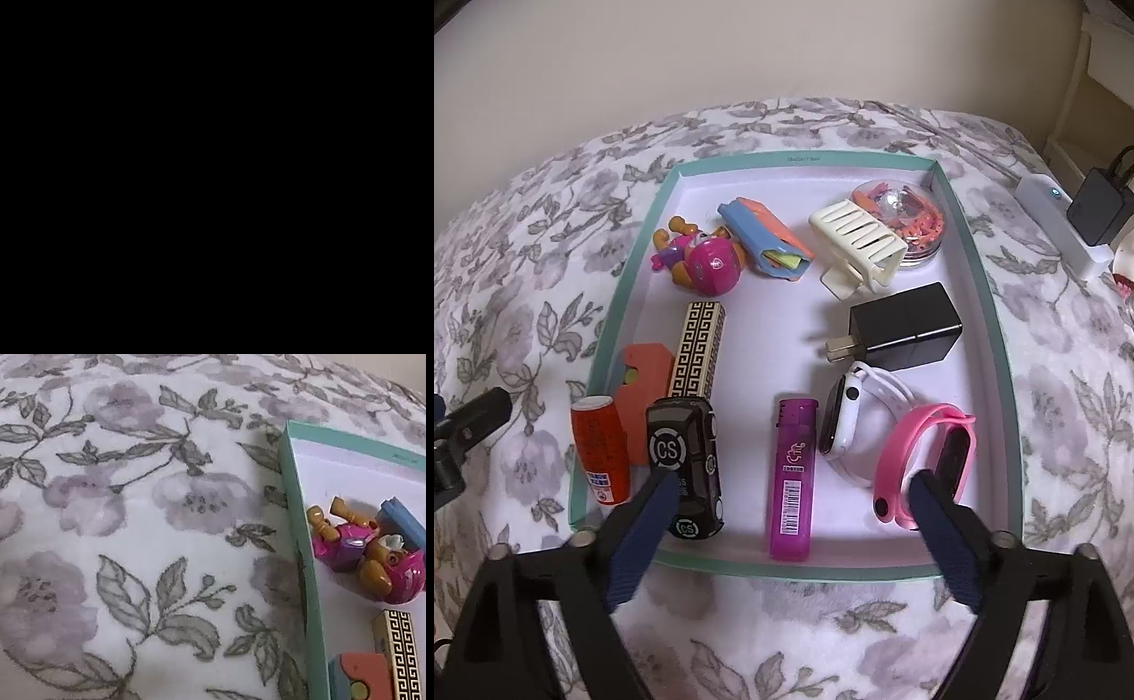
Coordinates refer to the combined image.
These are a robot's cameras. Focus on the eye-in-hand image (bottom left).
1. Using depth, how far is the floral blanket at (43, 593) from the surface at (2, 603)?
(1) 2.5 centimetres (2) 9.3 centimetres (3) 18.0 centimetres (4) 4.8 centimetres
1
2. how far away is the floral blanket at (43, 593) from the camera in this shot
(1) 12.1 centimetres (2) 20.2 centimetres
2
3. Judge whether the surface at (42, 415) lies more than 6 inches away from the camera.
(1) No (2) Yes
2
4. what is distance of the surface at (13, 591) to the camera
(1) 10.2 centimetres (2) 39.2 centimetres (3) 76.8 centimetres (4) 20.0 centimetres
4
